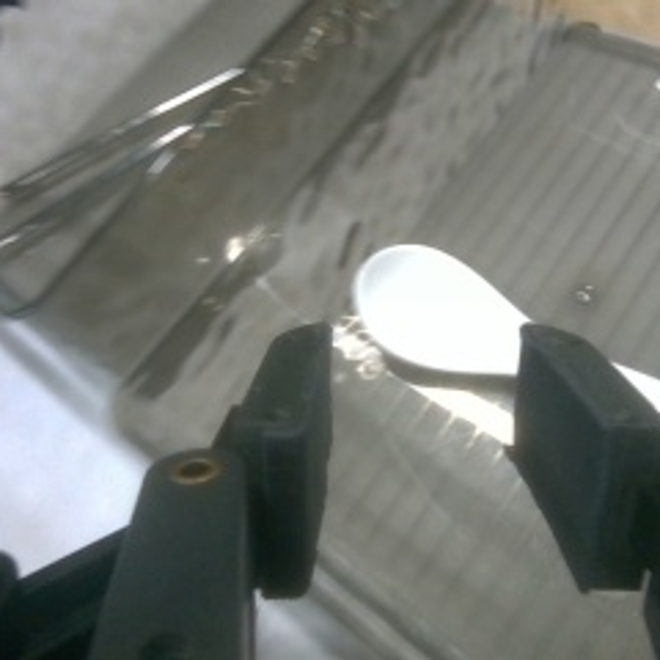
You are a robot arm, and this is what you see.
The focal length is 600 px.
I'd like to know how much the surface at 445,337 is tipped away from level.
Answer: Approximately 15°
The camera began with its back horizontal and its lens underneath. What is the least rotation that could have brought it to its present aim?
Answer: Approximately 29°
